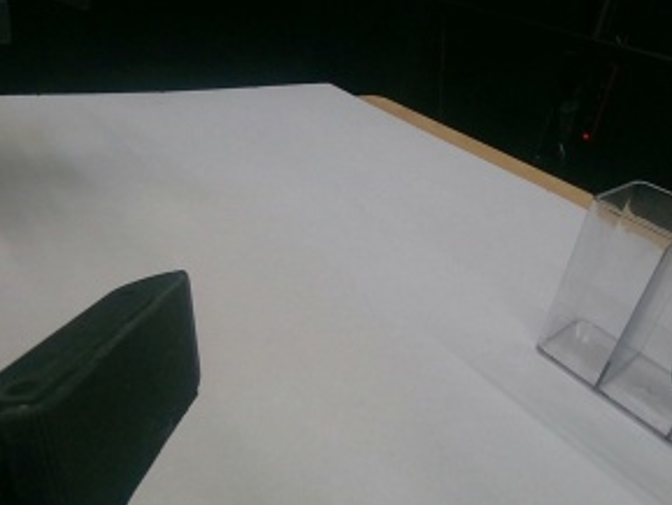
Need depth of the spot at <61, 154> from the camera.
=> 0.456m
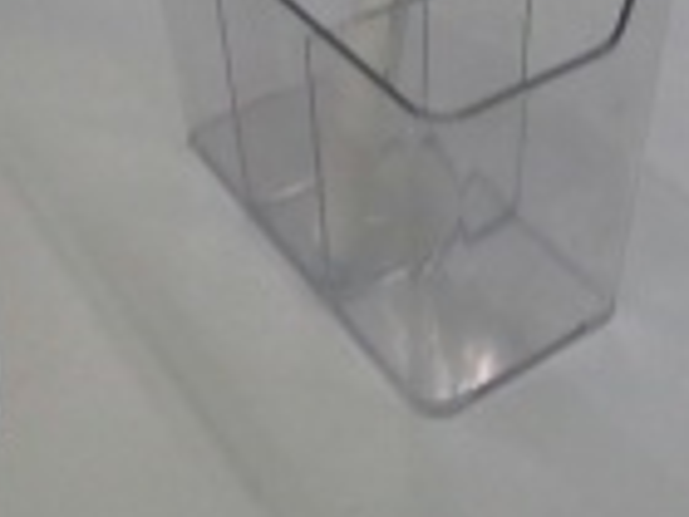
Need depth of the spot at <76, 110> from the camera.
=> 0.332m
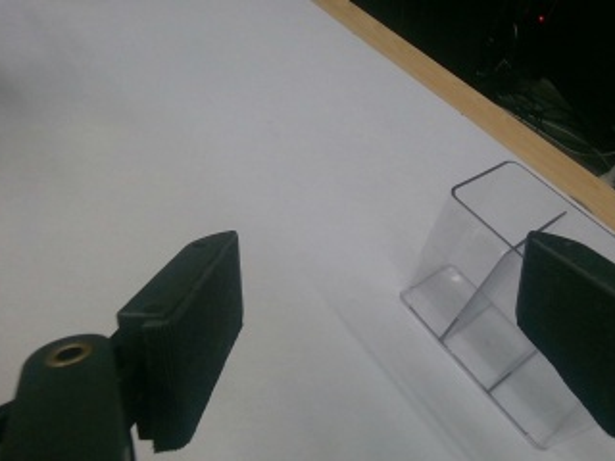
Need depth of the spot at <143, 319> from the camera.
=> 0.063m
